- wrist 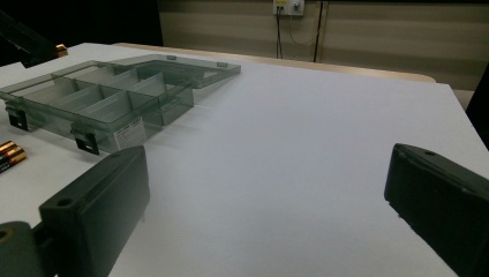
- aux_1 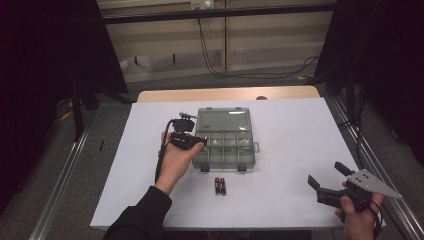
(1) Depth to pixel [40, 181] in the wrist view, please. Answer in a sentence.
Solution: Measured from the camera, pixel [40, 181] in the wrist view is 22.3 centimeters away.
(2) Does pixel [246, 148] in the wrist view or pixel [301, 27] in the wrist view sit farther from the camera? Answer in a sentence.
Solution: As for pixel [246, 148] in the wrist view and pixel [301, 27] in the wrist view, the farther away is pixel [301, 27] in the wrist view.
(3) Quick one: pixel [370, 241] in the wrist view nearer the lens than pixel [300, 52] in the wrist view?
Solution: Yes.
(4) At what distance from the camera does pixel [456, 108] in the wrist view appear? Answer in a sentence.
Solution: The picture puts pixel [456, 108] in the wrist view at a depth of 31.2 centimeters.
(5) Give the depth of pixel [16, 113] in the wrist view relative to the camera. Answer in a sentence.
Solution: In camera coordinates, pixel [16, 113] in the wrist view has a depth of 28.0 centimeters.
